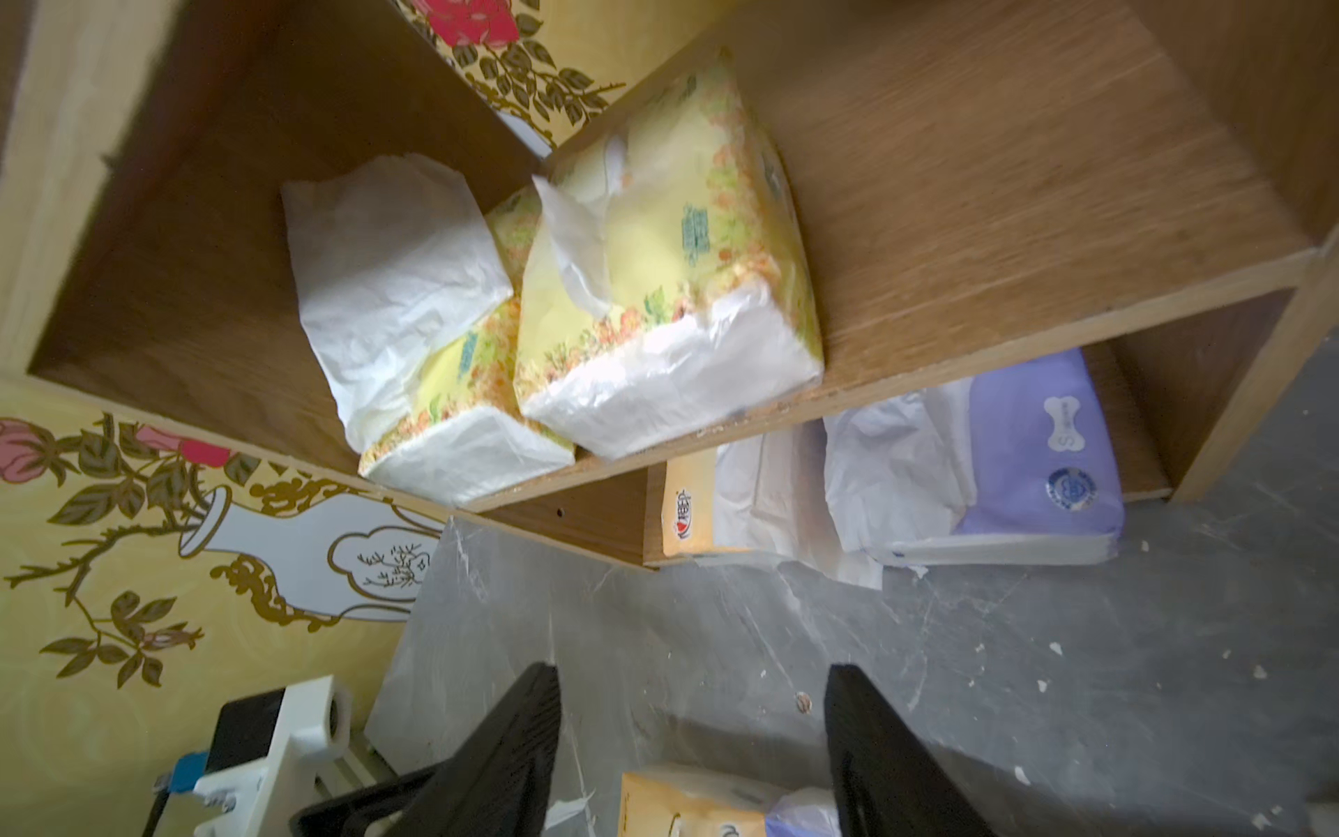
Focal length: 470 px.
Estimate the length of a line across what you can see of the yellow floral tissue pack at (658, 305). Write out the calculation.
True span ≈ 11.5 cm
Edges: (595, 145), (705, 425)
Span in the image = sqrt((705 - 595)^2 + (425 - 145)^2) = 301 px
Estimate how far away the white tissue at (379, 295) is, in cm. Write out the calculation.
True span ≈ 8.5 cm
Edges: (302, 326), (496, 250)
Span in the image = sqrt((496 - 302)^2 + (326 - 250)^2) = 208 px
Distance from the camera = focal length * true span / span in the image = 470 * 8.5 / 208 = 19.2 cm
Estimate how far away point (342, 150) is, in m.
0.236
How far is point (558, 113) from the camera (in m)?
0.625
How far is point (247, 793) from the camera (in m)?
0.214
